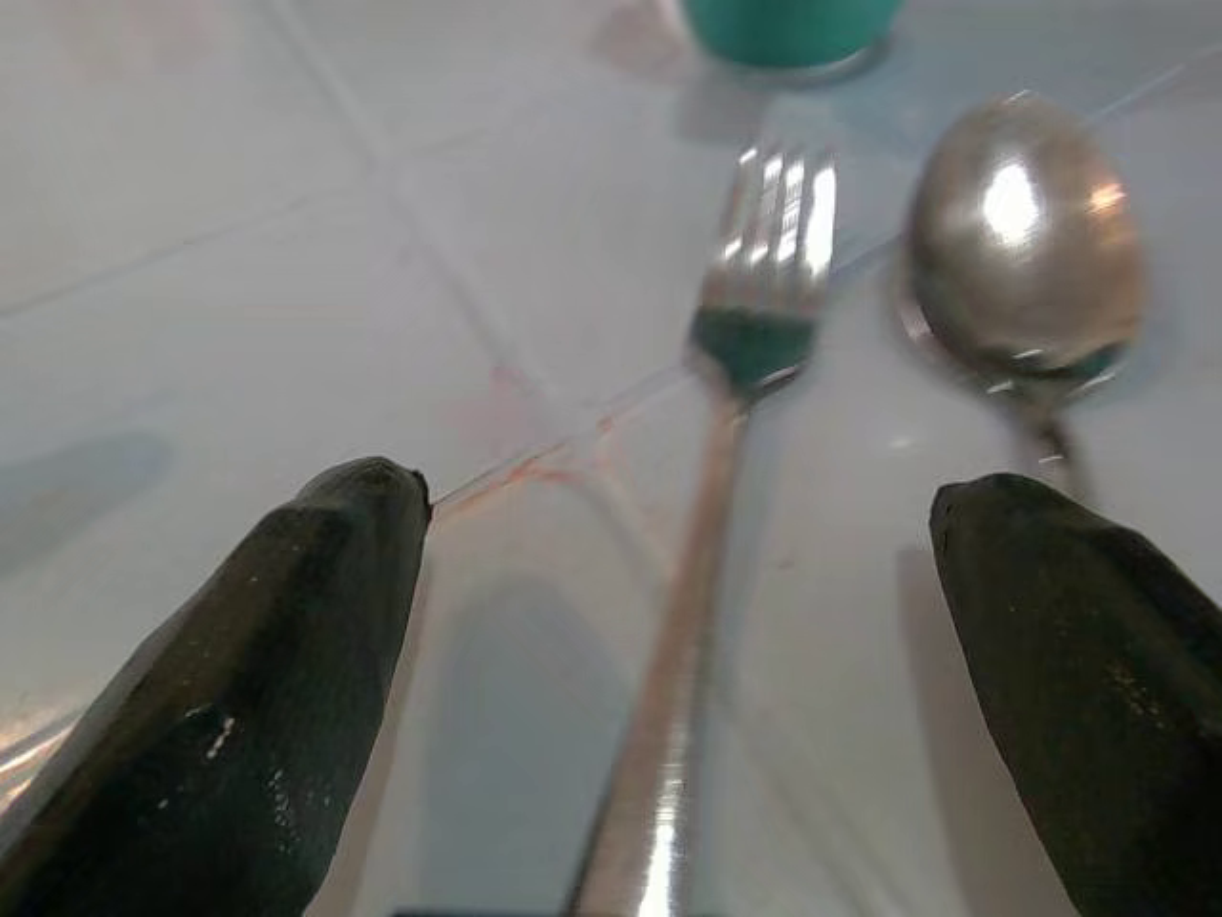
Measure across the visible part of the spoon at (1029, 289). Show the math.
Physical size ≈ 4.0 cm
Opposite edges: (904, 254), (1139, 321)
Size in pixels = sqrt((1139 - 904)^2 + (321 - 254)^2) = 244 px
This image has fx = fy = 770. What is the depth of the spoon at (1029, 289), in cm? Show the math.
Distance from the camera = focal length * physical size / size in pixels = 770 * 4.0 / 244 = 12.6 cm
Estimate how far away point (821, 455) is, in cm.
12.1
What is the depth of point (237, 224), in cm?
17.6
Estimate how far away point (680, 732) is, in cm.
9.6
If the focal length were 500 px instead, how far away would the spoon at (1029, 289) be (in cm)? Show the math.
Distance from the camera = focal length * physical size / size in pixels = 500 * 4.0 / 244 = 8.2 cm
